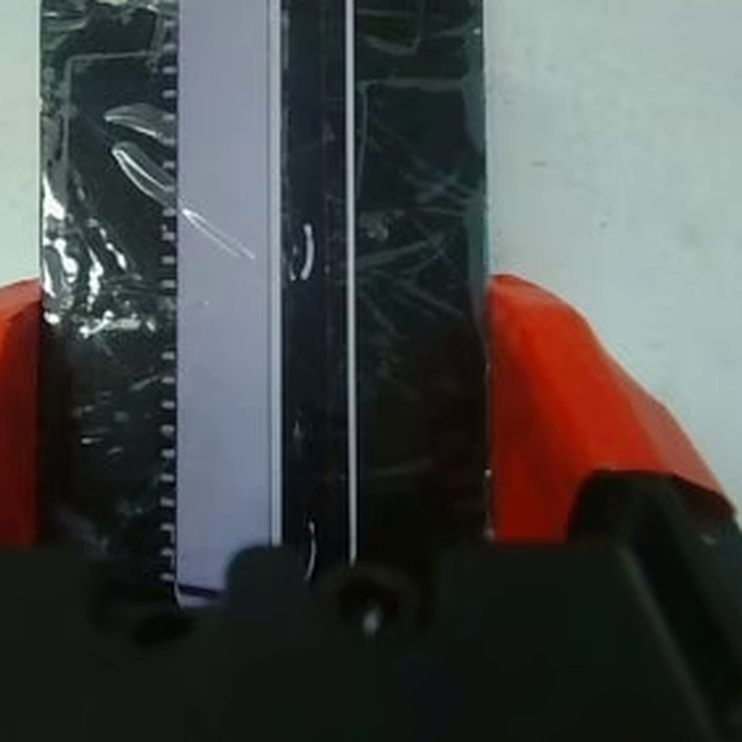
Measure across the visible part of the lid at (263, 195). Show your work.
Physical size: about 6.2 cm
Endpoints: (43, 198), (482, 194)
Apparent size = sqrt((482 - 43)^2 + (198 - 194)^2) = 439 px
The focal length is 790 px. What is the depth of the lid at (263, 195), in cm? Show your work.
Distance = focal length * physical size / apparent size = 790 * 6.2 / 439 = 11.2 cm
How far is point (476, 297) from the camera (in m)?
0.112
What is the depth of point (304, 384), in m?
0.108
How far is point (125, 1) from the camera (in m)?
0.115
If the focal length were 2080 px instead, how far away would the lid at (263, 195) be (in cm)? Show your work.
Distance = focal length * physical size / apparent size = 2080 * 6.2 / 439 = 29.4 cm
